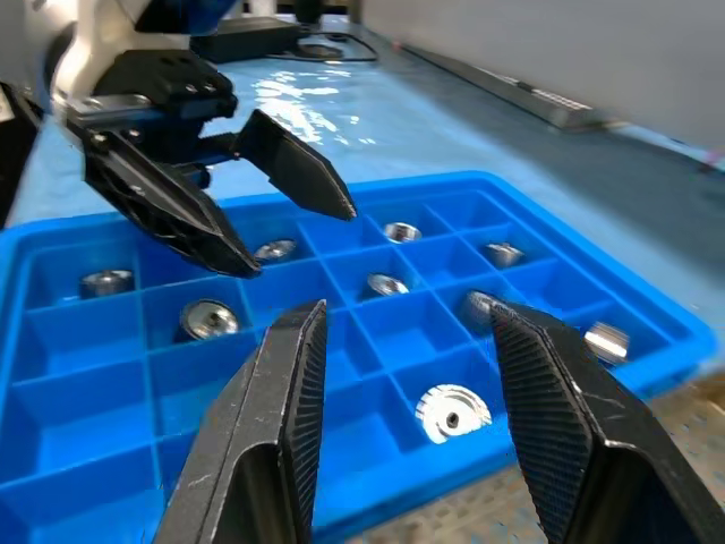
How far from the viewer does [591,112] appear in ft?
2.355

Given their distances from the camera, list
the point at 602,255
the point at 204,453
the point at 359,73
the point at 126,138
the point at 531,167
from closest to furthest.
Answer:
1. the point at 204,453
2. the point at 126,138
3. the point at 602,255
4. the point at 531,167
5. the point at 359,73

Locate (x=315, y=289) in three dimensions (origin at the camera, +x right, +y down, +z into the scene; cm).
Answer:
(-2.7, 1.0, 29.3)

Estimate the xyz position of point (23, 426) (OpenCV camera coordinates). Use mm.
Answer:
(-146, 67, 193)

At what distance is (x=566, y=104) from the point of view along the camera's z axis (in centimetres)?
71.9

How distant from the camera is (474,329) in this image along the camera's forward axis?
27.7 cm

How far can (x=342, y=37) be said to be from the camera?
1081mm

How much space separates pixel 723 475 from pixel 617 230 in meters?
0.270

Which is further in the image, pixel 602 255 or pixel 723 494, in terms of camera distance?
pixel 602 255

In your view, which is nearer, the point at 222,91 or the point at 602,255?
the point at 222,91

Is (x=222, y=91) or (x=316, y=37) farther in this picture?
(x=316, y=37)

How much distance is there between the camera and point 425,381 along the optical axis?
9.20 inches

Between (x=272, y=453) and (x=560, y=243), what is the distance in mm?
311

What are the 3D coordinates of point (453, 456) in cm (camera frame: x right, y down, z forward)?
(3.7, 7.0, 17.0)

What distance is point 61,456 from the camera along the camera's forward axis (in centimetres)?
19.7

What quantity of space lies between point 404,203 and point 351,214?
15.9cm

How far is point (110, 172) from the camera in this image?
6.47 inches

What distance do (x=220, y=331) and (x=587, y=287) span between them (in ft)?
0.775

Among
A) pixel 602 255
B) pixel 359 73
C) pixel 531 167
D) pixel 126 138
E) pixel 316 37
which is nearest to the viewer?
pixel 126 138

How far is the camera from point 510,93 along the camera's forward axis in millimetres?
792

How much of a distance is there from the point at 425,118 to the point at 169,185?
58.2 centimetres

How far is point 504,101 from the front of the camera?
795mm

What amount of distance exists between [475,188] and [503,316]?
0.304m
